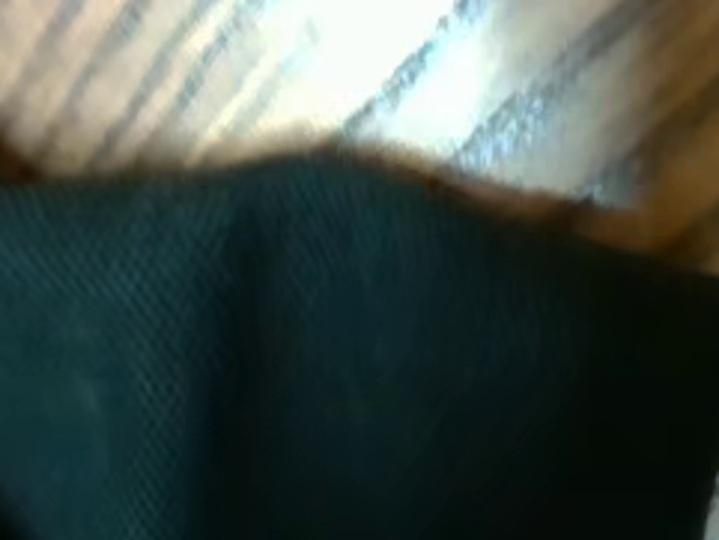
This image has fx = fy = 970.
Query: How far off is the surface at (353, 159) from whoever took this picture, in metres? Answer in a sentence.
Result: The distance between the lens and the surface at (353, 159) is 0.085 m.
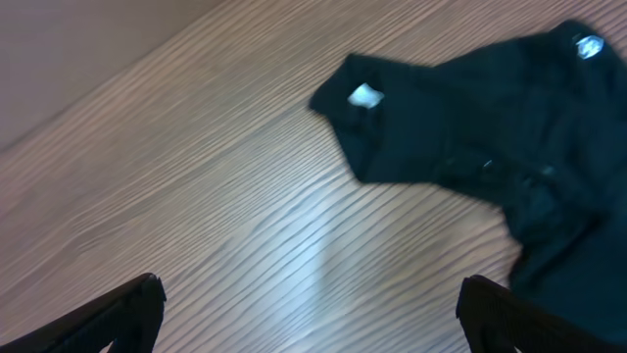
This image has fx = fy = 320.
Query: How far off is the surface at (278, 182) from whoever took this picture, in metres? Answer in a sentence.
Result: The distance between the lens and the surface at (278, 182) is 0.341 m.
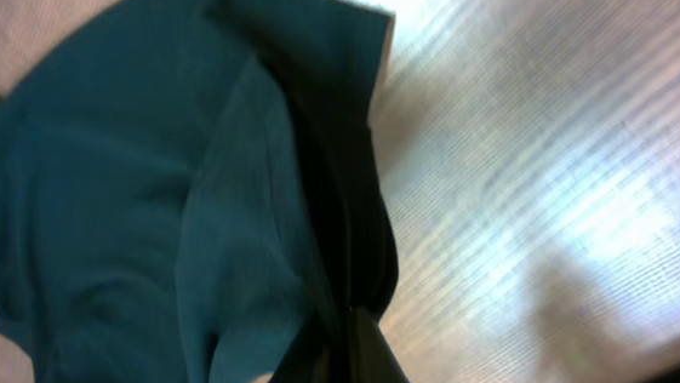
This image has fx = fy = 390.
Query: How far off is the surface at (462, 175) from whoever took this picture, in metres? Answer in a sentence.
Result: The distance between the lens and the surface at (462, 175) is 0.275 m.
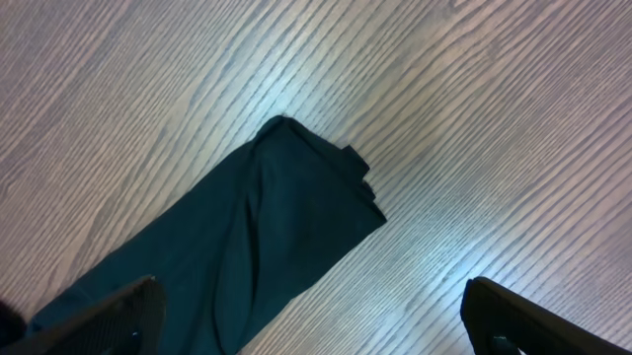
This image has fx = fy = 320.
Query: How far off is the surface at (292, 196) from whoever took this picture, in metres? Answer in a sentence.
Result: The distance between the lens and the surface at (292, 196) is 0.285 m.
